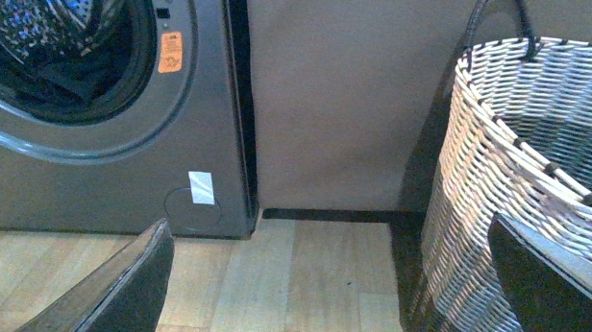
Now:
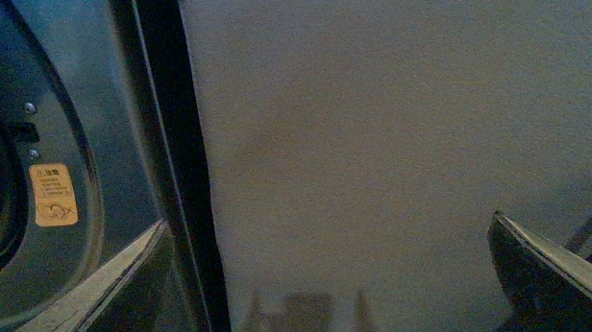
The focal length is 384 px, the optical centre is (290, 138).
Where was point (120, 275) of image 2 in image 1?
on the gripper
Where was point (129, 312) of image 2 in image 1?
on the gripper
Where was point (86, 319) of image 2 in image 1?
on the gripper
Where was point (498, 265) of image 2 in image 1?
on the gripper
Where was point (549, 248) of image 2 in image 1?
on the gripper
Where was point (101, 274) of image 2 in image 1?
on the gripper
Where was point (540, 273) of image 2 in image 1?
on the gripper
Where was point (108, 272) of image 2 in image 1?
on the gripper
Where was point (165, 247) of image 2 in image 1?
on the gripper
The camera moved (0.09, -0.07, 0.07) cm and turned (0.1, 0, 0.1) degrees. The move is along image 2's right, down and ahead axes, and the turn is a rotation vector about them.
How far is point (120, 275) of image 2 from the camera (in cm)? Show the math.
Match in image 1: it moves with the camera, so can't triangulate
Depth by eye ≈ 7.7 cm
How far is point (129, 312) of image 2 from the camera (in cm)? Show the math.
Match in image 1: it moves with the camera, so can't triangulate
Depth by eye ≈ 7.9 cm
